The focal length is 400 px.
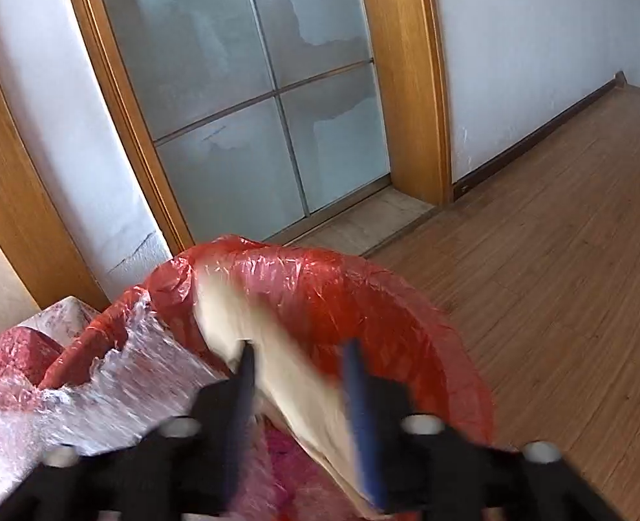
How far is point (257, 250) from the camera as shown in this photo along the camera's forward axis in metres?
0.308

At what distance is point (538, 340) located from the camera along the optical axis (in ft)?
3.282

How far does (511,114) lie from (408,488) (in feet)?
6.294

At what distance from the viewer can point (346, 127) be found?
1.485 m

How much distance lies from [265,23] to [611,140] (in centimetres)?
201.7

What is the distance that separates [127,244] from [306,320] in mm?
730

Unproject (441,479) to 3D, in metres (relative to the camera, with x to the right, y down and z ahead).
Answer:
(0.022, 0.040, 0.063)

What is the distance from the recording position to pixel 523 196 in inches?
60.49

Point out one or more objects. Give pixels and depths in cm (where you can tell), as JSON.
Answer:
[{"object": "frosted glass door", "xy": [238, 57]}, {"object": "cream paper", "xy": [296, 387]}, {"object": "wood floor", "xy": [593, 251], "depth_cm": 120.7}]

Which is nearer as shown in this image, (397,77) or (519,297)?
(519,297)

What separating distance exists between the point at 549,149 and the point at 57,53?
2.131m

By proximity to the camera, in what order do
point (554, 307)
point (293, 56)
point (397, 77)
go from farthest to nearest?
point (397, 77), point (293, 56), point (554, 307)

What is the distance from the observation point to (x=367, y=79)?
4.729ft

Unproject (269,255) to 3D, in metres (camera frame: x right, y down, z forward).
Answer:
(-0.038, -0.004, 0.301)

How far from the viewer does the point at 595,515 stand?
0.155ft

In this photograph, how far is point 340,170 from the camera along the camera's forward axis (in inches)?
61.55

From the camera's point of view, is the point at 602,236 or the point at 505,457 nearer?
the point at 505,457

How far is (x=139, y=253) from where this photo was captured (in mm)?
904
